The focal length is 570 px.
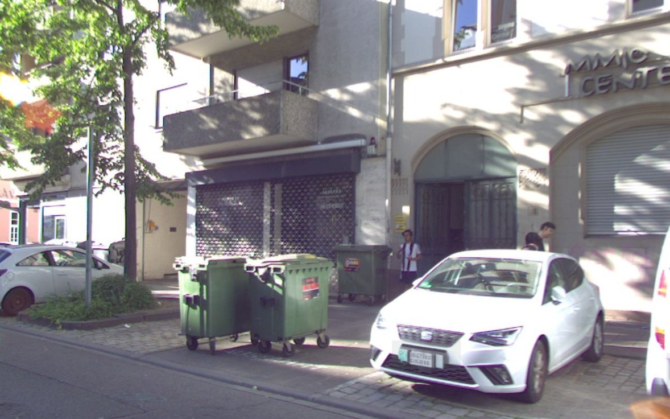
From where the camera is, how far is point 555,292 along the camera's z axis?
251 inches

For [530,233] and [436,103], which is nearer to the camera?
[530,233]

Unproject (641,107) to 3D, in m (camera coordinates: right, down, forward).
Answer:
(5.43, -1.77, 10.91)

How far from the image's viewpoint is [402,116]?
13.5 meters

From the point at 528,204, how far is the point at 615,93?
96.5 inches

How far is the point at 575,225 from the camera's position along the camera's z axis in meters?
11.5

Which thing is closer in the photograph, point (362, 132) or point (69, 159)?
point (69, 159)

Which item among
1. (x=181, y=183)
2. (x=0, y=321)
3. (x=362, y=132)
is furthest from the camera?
(x=181, y=183)

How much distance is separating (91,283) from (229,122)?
5.32 meters

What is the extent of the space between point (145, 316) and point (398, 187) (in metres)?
6.37

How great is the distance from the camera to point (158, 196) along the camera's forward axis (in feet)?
40.9

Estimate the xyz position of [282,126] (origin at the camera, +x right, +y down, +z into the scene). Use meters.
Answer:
(-1.30, -1.95, 13.76)

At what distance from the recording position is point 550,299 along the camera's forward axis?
6.36 meters

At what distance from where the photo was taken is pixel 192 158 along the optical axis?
1710 cm

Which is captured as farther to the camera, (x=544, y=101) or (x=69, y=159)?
(x=69, y=159)

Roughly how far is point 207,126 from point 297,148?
2.54m

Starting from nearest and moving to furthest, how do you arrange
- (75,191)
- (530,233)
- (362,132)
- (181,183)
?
(530,233), (362,132), (181,183), (75,191)

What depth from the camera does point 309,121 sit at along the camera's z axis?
14.7 meters

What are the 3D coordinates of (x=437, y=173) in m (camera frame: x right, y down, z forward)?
(2.28, -0.79, 13.24)

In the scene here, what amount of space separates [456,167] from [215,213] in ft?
24.3

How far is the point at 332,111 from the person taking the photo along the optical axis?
14.7 meters

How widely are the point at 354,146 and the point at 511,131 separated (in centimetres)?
360

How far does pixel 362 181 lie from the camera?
553 inches
